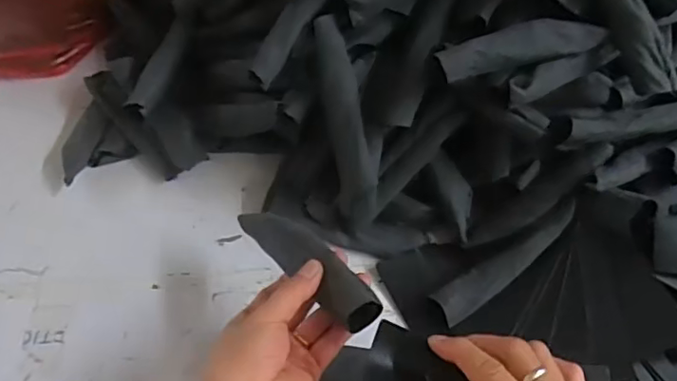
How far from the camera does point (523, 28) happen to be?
442mm

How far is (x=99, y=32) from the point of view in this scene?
2.212 ft

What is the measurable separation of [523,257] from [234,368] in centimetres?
26.6

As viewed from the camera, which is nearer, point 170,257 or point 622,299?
point 622,299

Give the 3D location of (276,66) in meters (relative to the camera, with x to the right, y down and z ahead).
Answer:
(-0.052, -0.105, 0.483)

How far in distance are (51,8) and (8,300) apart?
32.4cm

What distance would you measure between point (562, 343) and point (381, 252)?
170mm

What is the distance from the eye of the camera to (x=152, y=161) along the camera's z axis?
587mm

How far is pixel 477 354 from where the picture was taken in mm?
337

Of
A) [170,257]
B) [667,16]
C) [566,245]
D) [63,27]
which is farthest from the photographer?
[63,27]

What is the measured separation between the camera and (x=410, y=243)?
0.53 metres

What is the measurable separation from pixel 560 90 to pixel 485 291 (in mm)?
180

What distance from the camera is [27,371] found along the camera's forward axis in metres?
0.48

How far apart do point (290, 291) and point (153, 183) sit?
0.816ft

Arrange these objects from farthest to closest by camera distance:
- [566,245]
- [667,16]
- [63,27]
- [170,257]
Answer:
1. [63,27]
2. [170,257]
3. [566,245]
4. [667,16]

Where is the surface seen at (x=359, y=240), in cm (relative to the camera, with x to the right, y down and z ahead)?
(2.0, 4.7, 53.8)

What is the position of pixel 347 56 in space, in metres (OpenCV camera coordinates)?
(0.008, -0.114, 0.485)

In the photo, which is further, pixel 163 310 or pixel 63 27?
pixel 63 27

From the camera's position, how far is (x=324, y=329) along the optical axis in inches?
16.25

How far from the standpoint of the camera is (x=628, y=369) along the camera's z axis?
446 millimetres

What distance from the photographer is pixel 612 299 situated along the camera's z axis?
467mm

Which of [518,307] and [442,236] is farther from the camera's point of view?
[442,236]

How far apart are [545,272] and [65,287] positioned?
431 millimetres
